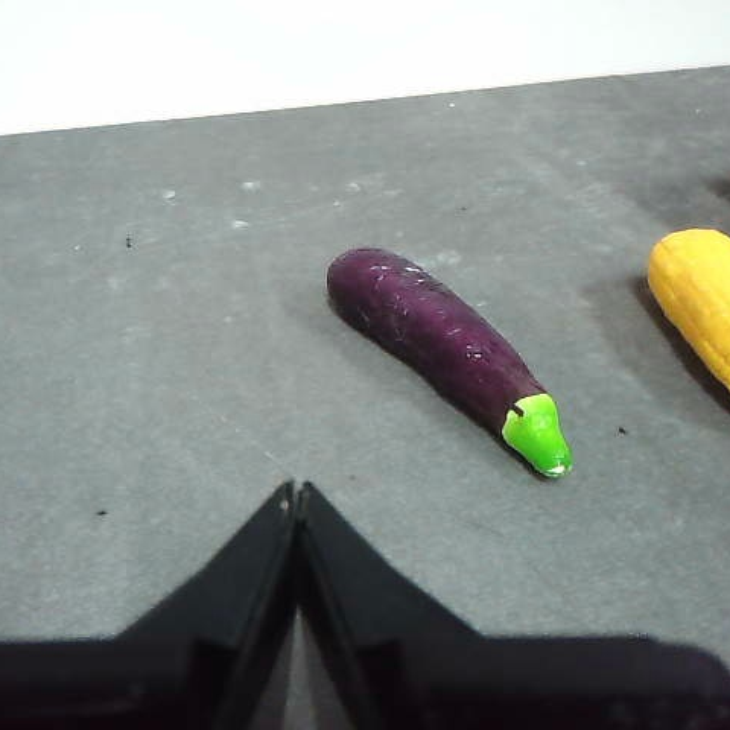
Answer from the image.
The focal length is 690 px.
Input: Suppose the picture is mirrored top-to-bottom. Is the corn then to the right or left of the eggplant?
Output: right
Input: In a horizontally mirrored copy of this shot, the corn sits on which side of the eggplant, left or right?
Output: left
